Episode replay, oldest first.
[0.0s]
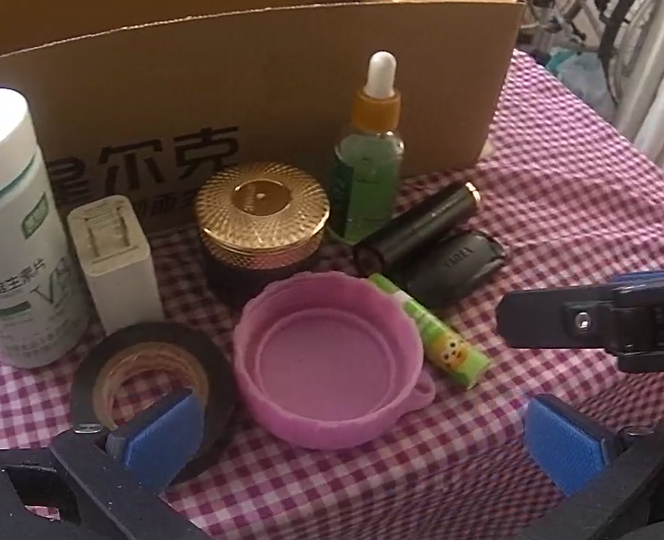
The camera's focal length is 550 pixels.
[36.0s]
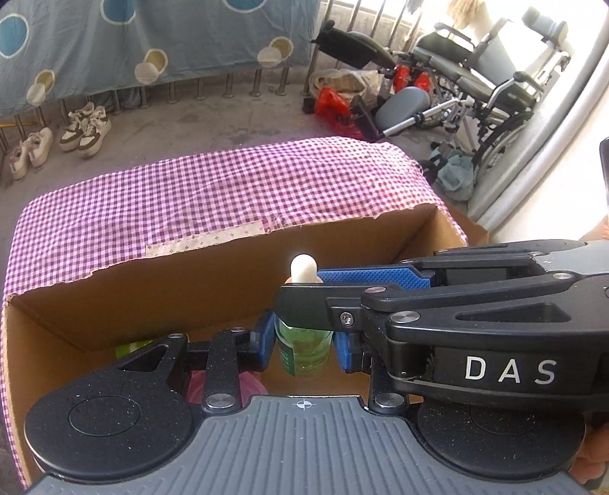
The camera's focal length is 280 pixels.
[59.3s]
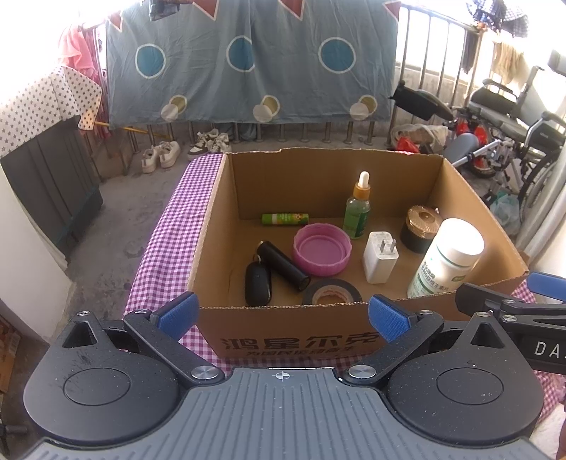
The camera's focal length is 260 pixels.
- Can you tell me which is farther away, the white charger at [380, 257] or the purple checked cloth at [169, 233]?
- The purple checked cloth
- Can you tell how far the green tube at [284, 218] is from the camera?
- 35.0 centimetres
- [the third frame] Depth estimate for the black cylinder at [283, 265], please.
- 28.9 centimetres
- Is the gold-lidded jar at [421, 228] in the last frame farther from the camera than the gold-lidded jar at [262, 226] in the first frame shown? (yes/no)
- Yes
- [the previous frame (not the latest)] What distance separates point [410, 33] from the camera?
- 116.7 centimetres
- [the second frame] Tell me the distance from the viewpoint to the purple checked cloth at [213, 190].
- 28.8 centimetres
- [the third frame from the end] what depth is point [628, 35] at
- 109.8 centimetres
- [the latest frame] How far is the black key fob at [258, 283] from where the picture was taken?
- 27.7 centimetres
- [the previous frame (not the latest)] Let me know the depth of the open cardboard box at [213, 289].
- 16.7 centimetres
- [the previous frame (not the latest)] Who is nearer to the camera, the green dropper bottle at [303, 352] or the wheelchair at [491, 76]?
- The green dropper bottle
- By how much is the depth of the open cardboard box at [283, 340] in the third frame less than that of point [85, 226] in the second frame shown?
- 3.3 centimetres
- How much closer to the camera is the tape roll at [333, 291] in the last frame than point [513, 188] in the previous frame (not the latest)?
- 54.6 centimetres
